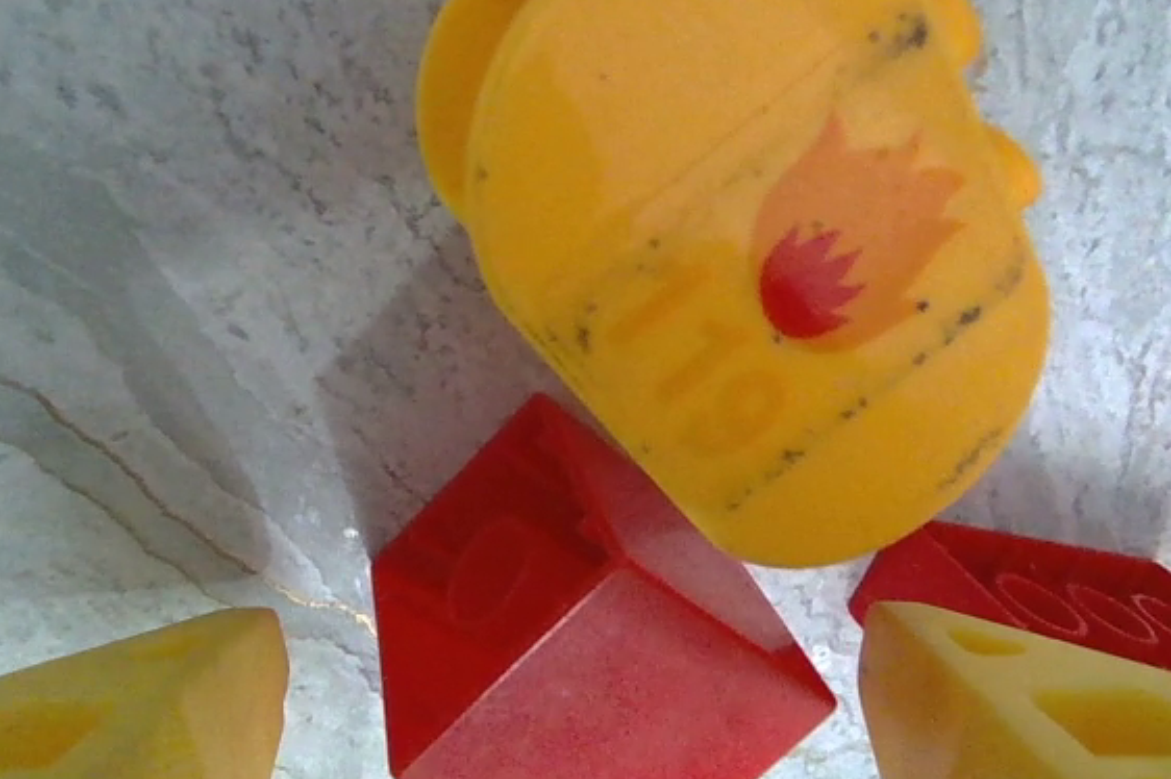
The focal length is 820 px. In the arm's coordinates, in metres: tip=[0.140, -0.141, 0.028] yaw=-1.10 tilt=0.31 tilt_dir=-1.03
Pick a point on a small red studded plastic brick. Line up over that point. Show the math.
Small red studded plastic brick: at (594, 677)
Going straight down, the gripper lands at: (567, 648)
Gap right in the picture ≈ -0.002 m
Gap up in the picture ≈ 0.010 m (as if seen from straight overhead; perspective puts the point's pixel below the landing spot)
Picture right, in the arm's axes = (cos(yaw), sin(yaw)) = (cos(-1.10), sin(-1.10)) = (0.454, -0.891)
Picture up, in the arm's axes = (-sin(yaw), cos(yaw)) = (0.891, 0.454)
Move = gap right * picture right + gap up * picture up = -0.002 * (0.454, -0.891) + 0.010 * (0.891, 0.454) = (0.008, 0.006) m
Target = tip + move = (0.140, -0.141) + (0.008, 0.006) = (0.148, -0.135) m
Distance to move = sqrt(0.008^2 + 0.006^2) = 0.010 m
Lined up before the move (within 0.02 m)? 0.010 < 0.02, so yes
